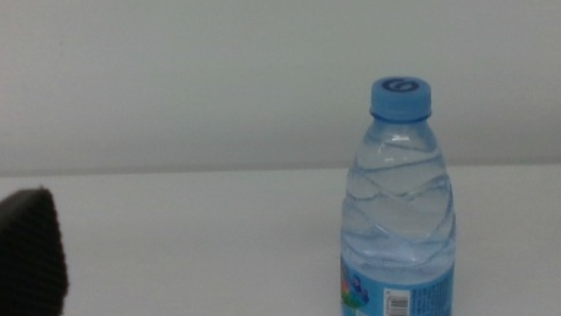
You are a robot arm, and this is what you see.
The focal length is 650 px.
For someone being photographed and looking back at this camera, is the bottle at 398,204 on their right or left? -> Left
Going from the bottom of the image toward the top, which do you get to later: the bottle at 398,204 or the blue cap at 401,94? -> The blue cap
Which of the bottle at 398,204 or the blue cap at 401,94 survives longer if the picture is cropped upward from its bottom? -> The blue cap
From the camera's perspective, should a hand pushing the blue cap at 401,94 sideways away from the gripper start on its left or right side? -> Left
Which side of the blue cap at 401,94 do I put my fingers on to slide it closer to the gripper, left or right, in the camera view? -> Right
